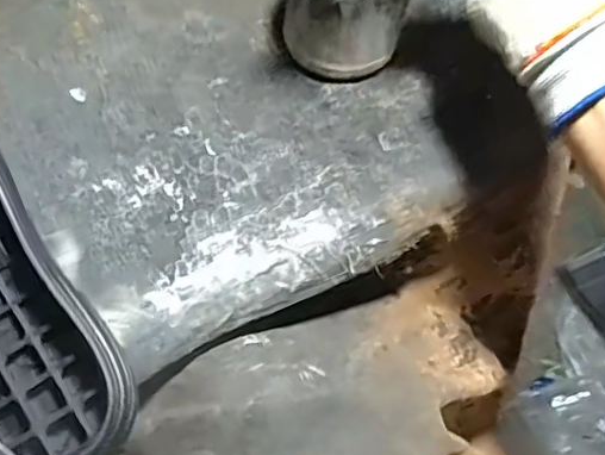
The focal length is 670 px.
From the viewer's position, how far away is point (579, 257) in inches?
14.68

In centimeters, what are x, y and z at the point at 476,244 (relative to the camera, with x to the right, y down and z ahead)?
(14.8, 1.7, 59.2)

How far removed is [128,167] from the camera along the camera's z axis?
509 mm

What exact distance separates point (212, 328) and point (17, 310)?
0.18 metres

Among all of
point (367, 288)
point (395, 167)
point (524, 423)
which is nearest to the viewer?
point (395, 167)

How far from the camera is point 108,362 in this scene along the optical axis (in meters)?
0.29

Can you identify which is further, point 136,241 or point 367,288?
point 367,288

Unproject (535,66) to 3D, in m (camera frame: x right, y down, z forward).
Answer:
(0.124, -0.085, 0.387)

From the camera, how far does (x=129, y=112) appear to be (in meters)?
0.53

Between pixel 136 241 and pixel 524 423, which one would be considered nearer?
pixel 136 241

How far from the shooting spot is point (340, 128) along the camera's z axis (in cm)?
53.5

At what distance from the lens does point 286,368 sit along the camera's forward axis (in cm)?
49.6

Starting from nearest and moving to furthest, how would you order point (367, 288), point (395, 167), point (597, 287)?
point (597, 287), point (395, 167), point (367, 288)

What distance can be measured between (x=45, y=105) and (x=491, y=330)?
441 mm

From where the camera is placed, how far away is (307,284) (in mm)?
492

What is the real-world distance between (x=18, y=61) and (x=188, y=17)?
145mm

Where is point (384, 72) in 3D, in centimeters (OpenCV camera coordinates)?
(6.3, -12.2, 56.3)

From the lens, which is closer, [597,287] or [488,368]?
[597,287]

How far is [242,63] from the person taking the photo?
0.56 meters

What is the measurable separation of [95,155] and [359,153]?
0.20 meters

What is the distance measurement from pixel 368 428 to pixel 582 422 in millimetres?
496

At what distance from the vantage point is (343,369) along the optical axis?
1.701ft

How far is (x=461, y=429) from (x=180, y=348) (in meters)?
0.34
